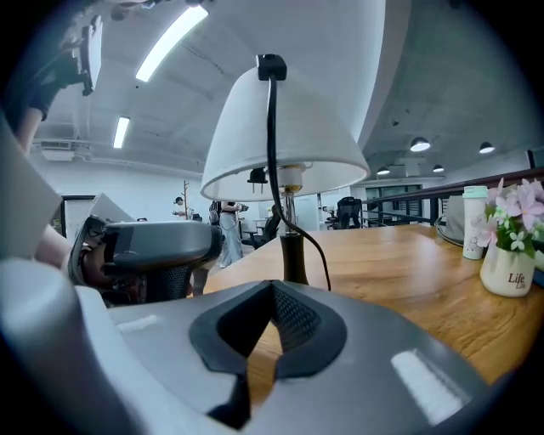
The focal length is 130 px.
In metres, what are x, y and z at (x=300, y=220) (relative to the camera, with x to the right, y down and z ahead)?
(0.696, 0.129, 3.184)

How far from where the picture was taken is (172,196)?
126.17 inches

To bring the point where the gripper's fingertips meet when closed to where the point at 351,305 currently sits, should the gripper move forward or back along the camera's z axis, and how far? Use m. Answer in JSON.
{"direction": "back", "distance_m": 0.046}

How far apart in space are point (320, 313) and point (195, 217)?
3980 millimetres

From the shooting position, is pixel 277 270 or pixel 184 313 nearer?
pixel 184 313

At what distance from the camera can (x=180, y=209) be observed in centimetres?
332.4

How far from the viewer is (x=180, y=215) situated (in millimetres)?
3045

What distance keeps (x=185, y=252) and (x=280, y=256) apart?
1.316 ft

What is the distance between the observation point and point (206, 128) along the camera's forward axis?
2.527 meters

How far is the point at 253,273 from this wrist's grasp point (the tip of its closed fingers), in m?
0.254

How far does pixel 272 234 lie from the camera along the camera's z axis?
2011 mm

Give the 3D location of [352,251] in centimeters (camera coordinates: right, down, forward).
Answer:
(27.8, 12.8, 39.9)

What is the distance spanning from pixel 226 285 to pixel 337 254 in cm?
35.5

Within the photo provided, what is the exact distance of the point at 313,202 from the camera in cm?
316.1

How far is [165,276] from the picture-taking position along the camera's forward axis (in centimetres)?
8.1

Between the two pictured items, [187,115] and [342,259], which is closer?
[342,259]

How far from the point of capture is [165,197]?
3064 millimetres

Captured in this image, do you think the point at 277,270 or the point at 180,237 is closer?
the point at 180,237

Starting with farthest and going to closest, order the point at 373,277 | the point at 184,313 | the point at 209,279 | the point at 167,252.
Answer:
the point at 209,279 > the point at 373,277 > the point at 167,252 > the point at 184,313

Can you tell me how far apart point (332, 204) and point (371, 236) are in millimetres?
3354

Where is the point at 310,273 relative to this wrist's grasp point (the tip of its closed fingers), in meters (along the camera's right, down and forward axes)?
(0.106, 0.099, 0.206)

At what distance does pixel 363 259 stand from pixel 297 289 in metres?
0.349

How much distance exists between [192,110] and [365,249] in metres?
3.383

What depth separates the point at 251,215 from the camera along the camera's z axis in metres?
3.712

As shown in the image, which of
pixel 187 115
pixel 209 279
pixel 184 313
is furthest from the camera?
pixel 187 115

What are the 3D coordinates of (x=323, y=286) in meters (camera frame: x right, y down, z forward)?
(0.107, 0.151, 0.241)

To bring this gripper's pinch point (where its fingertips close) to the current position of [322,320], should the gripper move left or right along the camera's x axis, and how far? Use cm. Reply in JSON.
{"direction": "right", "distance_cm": 3.2}
